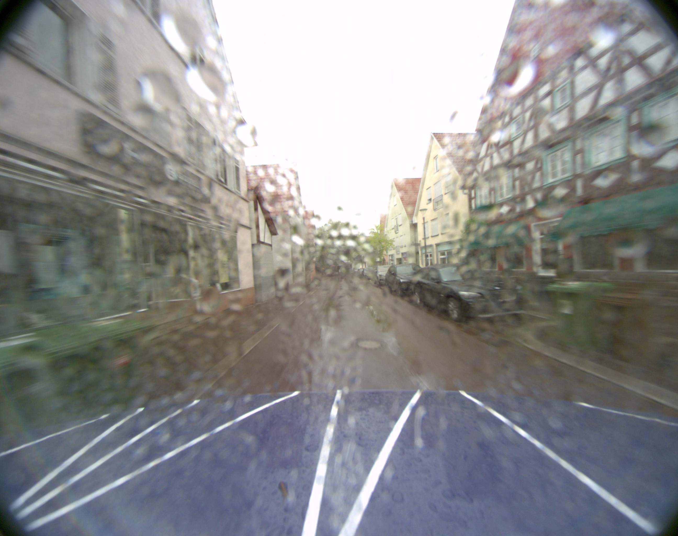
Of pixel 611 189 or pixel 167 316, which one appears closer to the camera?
pixel 167 316

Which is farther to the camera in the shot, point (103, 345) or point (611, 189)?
point (611, 189)

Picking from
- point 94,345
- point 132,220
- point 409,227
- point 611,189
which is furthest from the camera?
point 409,227

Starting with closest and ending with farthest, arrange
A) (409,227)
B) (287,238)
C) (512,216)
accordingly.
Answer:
(512,216) → (287,238) → (409,227)

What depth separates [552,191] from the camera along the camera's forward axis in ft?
30.8

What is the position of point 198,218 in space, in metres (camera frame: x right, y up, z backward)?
(-4.22, 1.55, -7.08)

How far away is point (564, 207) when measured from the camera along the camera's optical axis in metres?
9.03

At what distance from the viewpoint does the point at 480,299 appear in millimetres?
5660

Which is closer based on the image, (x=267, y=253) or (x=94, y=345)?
(x=94, y=345)

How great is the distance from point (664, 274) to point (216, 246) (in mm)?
13944

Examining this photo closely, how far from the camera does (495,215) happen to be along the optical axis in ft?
40.5

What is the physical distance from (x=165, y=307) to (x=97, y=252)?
1.95 metres

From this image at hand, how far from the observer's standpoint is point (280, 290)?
50.9ft

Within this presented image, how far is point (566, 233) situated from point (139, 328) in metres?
12.5

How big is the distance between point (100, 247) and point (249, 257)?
5656mm

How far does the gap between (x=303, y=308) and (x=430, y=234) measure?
14.9 metres

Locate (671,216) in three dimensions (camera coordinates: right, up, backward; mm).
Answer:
(8030, 1310, -5769)

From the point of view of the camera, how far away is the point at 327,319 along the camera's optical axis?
782cm

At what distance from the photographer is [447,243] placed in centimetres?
1832

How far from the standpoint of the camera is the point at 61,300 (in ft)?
13.0

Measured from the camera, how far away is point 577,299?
3559mm

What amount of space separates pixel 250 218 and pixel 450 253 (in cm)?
1789

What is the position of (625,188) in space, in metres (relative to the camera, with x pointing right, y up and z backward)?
(8.59, 2.47, -7.17)
